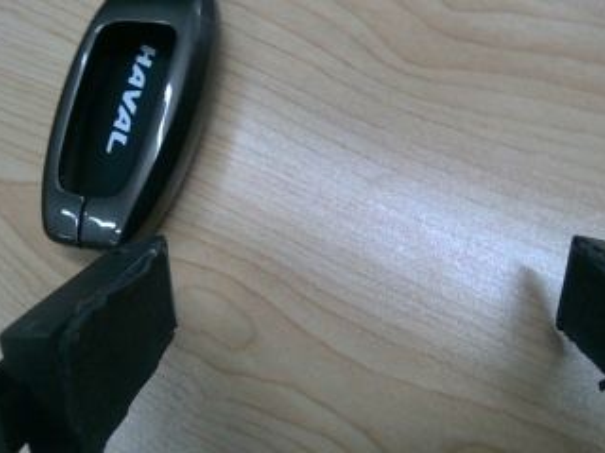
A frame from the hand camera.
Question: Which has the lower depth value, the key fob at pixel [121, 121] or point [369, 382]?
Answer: I'd say point [369, 382].

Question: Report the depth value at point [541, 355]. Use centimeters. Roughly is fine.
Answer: The camera is 10 cm from point [541, 355].

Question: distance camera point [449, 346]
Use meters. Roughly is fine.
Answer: Looks like 0.10 m.

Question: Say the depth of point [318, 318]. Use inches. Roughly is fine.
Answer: The depth is 4 in.

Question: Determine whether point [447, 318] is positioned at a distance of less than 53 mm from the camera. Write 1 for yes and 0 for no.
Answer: 0

